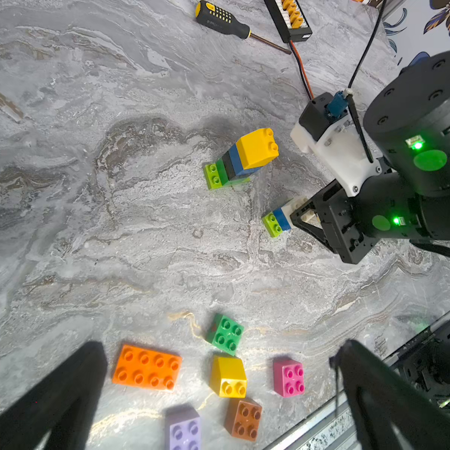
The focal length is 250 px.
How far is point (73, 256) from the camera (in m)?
0.255
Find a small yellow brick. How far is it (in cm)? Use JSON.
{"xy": [228, 375], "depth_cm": 27.1}
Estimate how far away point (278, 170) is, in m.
0.397
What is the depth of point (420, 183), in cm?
17.8
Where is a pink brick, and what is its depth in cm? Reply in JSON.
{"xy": [288, 376], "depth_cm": 30.5}
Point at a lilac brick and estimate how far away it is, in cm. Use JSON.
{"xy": [184, 430], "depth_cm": 24.7}
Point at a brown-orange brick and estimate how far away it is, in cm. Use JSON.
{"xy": [244, 419], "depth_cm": 27.5}
